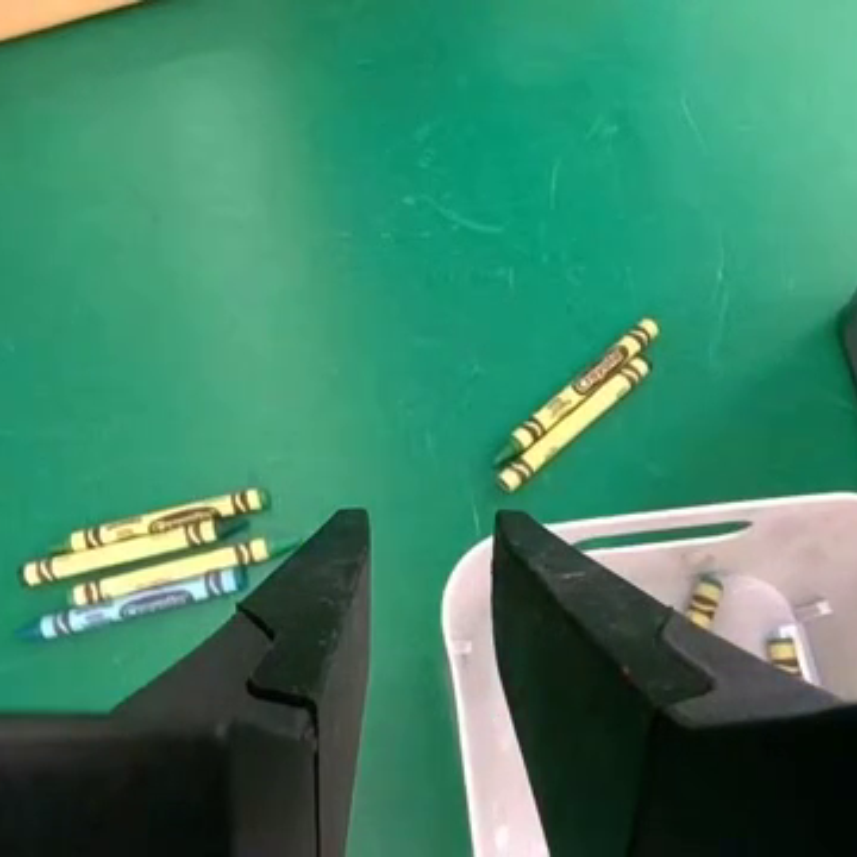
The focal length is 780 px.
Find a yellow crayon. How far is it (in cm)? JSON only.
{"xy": [522, 467], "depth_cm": 30.0}
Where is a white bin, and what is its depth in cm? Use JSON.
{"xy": [839, 548], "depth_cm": 23.2}
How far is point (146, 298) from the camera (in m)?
0.352
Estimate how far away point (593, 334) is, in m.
0.327
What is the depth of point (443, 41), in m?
0.394
